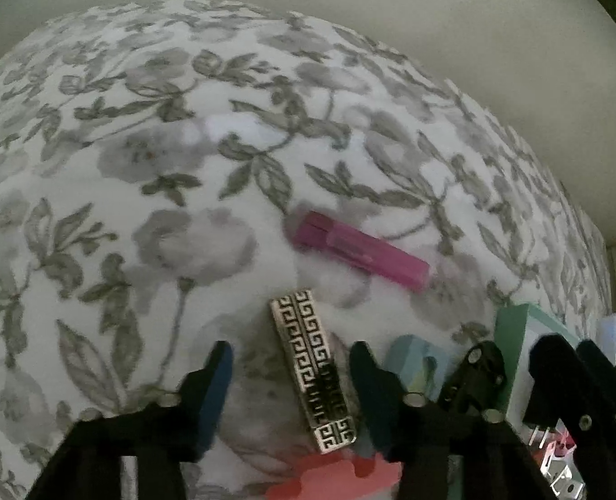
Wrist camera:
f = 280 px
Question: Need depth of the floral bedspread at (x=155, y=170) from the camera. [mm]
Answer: 146 mm

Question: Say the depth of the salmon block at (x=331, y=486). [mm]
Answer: 93 mm

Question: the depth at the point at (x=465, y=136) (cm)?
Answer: 23.2 cm

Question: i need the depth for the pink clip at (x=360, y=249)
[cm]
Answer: 14.8 cm

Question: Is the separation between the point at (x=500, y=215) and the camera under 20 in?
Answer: Yes

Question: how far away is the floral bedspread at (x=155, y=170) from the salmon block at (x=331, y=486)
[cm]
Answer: 19.7 cm

